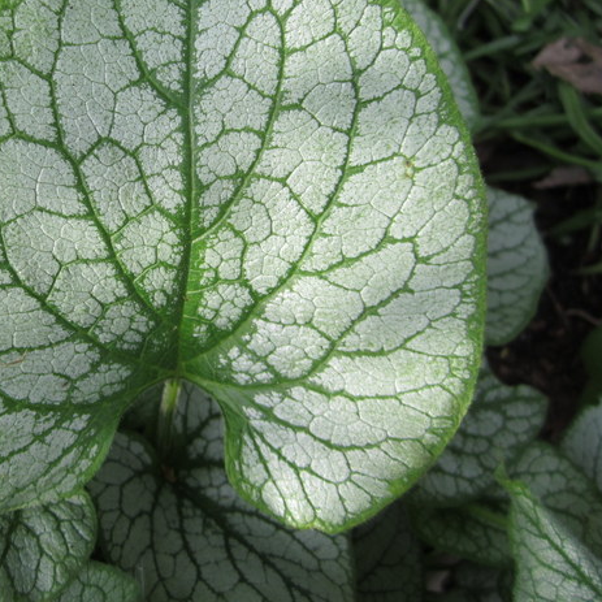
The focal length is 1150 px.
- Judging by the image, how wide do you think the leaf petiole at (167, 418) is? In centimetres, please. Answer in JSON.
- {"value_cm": 0.3}
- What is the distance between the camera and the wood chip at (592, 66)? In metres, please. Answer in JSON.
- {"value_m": 0.375}
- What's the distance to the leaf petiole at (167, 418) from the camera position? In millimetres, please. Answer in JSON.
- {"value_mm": 260}
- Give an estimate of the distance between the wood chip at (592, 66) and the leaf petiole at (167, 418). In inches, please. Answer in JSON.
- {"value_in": 8.0}
